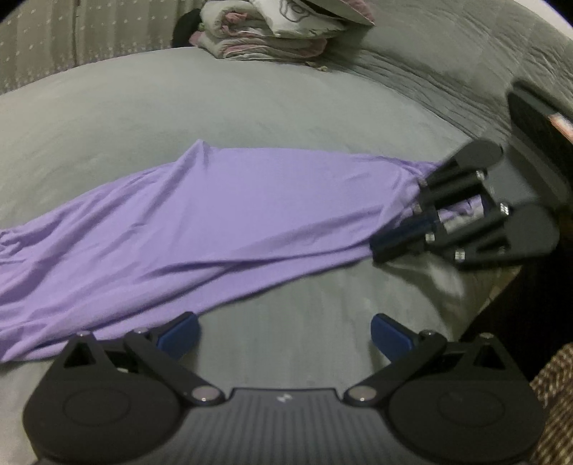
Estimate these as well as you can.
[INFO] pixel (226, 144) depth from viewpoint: 29.7 cm.
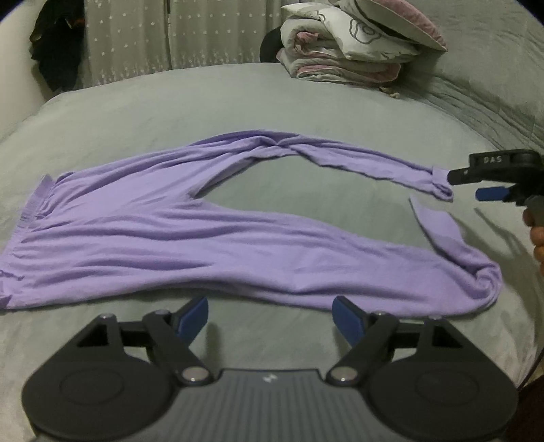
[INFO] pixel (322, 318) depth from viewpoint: 17.3 cm.
